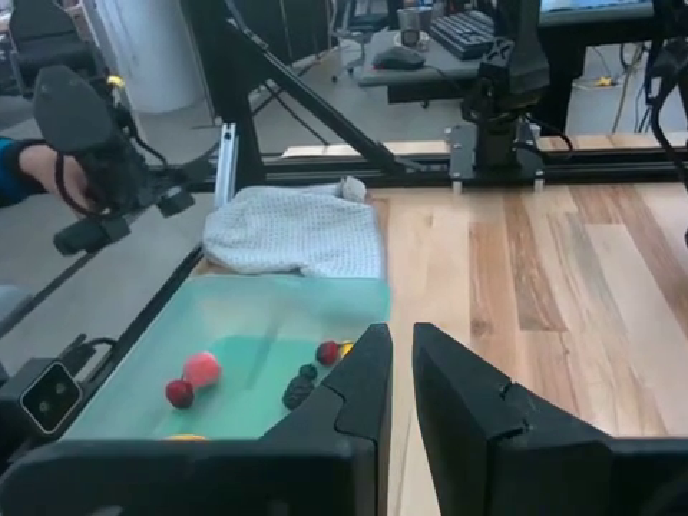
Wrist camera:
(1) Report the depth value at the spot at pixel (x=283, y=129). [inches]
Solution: 116.3
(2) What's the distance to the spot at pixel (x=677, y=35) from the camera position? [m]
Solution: 0.371
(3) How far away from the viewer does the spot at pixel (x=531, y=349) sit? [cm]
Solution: 39.0
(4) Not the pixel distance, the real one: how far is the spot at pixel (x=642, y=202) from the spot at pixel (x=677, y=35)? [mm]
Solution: 241
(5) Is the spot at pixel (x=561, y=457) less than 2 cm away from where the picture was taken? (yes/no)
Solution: no
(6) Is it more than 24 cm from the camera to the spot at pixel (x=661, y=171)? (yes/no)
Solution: yes
